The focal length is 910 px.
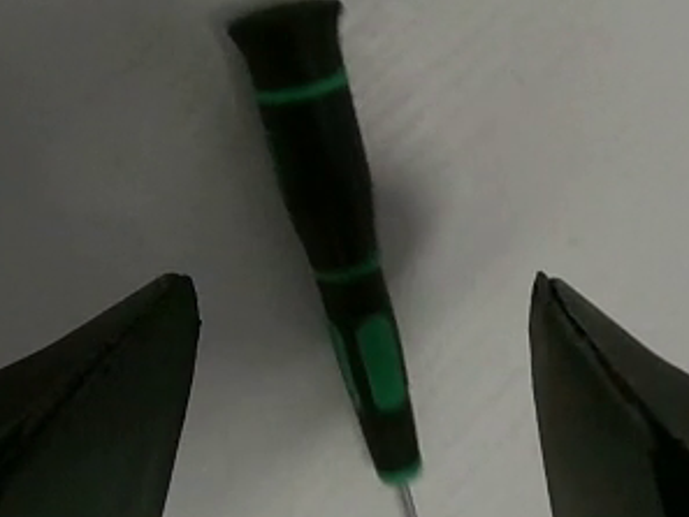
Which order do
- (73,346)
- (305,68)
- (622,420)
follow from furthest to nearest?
(305,68)
(73,346)
(622,420)

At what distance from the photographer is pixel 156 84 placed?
0.159m

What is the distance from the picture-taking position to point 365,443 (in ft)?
0.617

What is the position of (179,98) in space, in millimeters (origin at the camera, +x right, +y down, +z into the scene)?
(-29, -28, 160)

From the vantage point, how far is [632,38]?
0.587ft

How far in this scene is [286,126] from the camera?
15.4 centimetres

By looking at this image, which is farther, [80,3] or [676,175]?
[676,175]

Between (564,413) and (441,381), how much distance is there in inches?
2.88

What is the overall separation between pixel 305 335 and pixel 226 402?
2.0cm

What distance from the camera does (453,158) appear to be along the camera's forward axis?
17.7 cm

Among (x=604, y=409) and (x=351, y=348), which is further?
(x=351, y=348)

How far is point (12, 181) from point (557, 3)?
106 millimetres

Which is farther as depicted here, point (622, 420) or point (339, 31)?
point (339, 31)

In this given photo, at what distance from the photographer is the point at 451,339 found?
0.623 ft

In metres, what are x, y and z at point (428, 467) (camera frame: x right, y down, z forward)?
(0.018, 0.045, 0.199)

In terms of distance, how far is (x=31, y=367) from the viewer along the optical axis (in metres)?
0.105

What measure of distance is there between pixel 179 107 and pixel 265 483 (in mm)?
79

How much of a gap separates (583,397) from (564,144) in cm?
8.6

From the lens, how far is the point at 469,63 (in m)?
0.172

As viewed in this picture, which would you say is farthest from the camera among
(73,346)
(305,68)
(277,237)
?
(277,237)

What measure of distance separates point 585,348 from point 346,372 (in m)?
0.075

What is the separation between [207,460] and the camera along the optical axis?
0.184 metres

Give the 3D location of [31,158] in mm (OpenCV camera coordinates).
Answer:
(-53, -17, 157)
